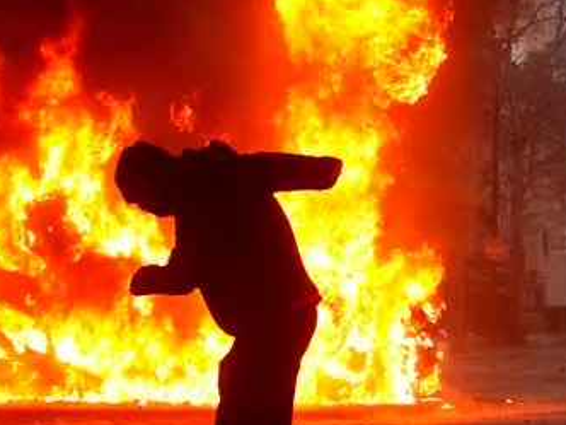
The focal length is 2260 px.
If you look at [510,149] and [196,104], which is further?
[510,149]

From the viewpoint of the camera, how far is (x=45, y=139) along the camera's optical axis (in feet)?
69.1

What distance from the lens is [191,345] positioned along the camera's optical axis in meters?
21.7

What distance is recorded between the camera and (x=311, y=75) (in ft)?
72.9

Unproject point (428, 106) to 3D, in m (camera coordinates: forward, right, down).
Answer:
(34.96, 2.25, -1.63)

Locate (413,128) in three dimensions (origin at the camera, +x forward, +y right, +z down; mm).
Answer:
(34304, 1973, -1264)

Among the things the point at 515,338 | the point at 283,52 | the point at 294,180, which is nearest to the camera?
the point at 294,180

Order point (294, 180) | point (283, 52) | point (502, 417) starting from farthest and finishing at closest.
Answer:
1. point (283, 52)
2. point (502, 417)
3. point (294, 180)

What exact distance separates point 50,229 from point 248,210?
1259 cm

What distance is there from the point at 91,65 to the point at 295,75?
2.08 metres

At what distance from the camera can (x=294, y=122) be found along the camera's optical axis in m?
21.9

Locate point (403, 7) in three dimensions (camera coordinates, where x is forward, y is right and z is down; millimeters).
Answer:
(22453, 1191, -2033)

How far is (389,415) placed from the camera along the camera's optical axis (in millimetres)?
20248

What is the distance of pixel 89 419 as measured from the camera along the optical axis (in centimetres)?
1967

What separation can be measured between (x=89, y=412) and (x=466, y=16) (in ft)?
26.5

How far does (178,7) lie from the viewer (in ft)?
78.5

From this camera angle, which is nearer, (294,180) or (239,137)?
(294,180)

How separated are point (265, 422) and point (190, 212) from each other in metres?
0.84

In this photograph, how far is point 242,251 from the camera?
8601 millimetres

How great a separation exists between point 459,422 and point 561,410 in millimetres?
2744

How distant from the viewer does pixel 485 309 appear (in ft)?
167

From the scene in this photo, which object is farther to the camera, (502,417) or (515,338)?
(515,338)

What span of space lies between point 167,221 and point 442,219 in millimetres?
17906
